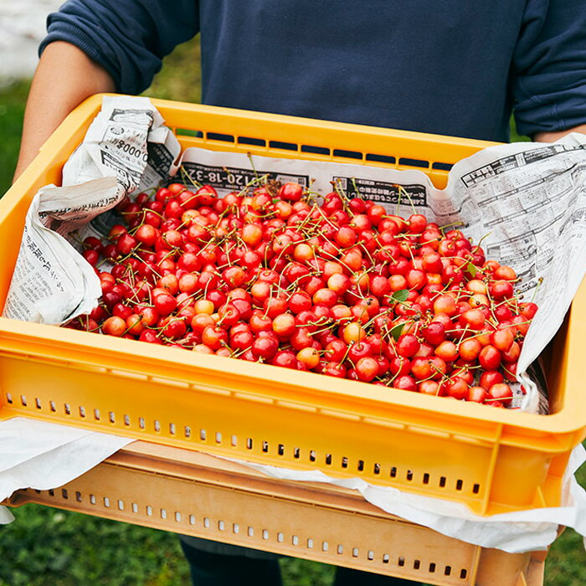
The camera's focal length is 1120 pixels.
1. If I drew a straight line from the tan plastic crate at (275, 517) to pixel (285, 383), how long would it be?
~13.8 cm
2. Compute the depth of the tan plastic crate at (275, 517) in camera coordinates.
~90.4 cm
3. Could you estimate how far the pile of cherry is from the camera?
~105.1 cm
